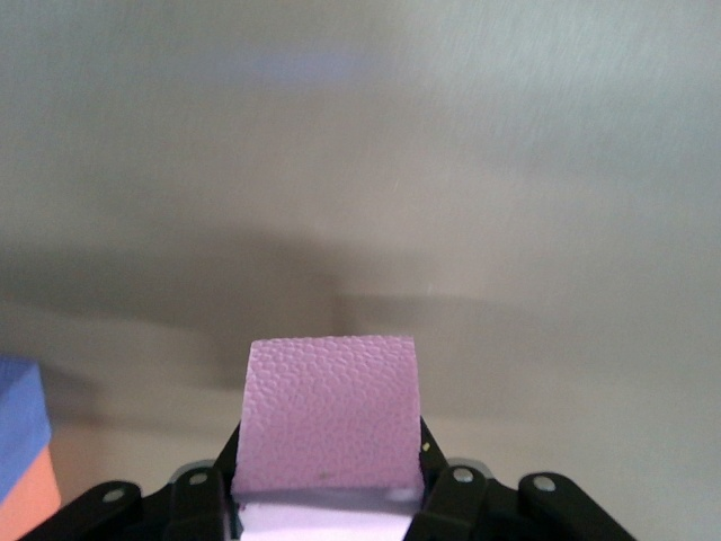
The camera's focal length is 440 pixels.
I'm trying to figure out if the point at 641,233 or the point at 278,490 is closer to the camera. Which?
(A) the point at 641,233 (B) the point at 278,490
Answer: (B) the point at 278,490
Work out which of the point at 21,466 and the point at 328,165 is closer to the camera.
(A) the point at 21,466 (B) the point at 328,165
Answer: (B) the point at 328,165
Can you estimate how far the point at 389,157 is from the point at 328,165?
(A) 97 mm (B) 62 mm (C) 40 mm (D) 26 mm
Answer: (D) 26 mm
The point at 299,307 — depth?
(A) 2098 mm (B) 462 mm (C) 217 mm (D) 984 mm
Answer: (C) 217 mm
